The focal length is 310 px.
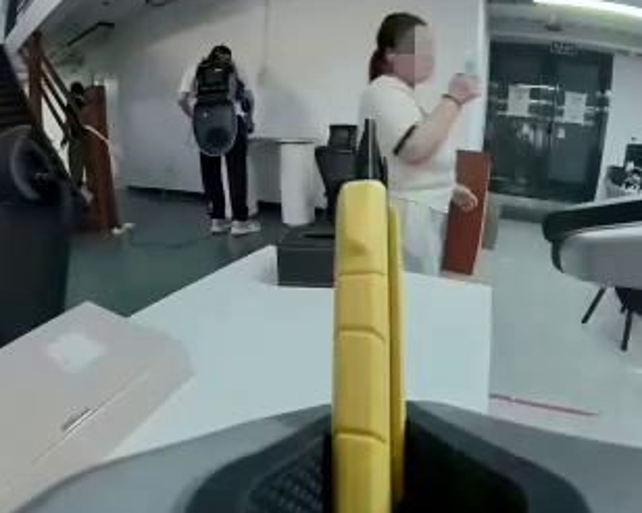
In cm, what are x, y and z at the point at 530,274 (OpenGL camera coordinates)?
(178.6, -16.6, -232.5)

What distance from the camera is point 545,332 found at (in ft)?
5.227

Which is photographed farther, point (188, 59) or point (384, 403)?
point (188, 59)

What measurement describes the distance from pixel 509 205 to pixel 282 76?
3.459 m

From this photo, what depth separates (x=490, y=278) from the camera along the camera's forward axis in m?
2.305

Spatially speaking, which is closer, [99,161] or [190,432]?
[190,432]

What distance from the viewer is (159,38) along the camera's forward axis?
327.6cm

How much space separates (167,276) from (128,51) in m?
3.662

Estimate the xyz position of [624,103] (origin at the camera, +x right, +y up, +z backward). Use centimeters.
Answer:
(389.2, 202.8, -268.7)

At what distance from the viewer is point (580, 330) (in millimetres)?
1550

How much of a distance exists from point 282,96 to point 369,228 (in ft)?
10.384

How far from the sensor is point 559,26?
2.489 meters

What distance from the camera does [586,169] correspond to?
330.0cm

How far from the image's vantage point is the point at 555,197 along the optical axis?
364.4 cm

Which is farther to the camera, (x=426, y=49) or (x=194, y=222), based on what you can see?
(x=194, y=222)

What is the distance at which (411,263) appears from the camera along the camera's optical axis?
1124 millimetres

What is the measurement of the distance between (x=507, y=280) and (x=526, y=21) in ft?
10.820

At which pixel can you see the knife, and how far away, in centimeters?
[361,372], 7.5 centimeters

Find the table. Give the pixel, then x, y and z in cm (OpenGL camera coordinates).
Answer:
(263, 351), at (-8.8, -14.3, -46.8)
